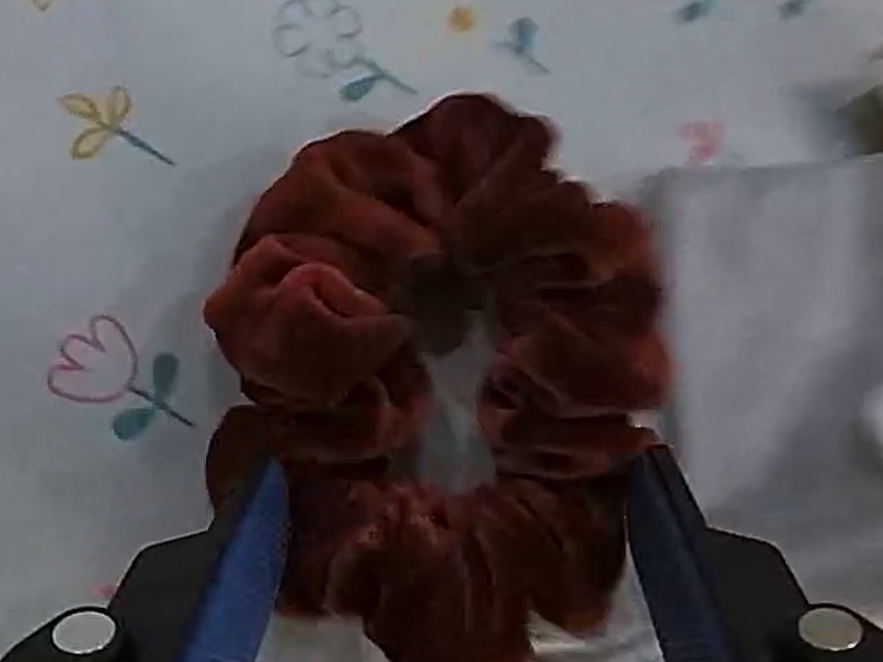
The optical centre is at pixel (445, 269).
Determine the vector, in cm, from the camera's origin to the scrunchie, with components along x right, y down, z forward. (-1.2, 0.1, 12.5)
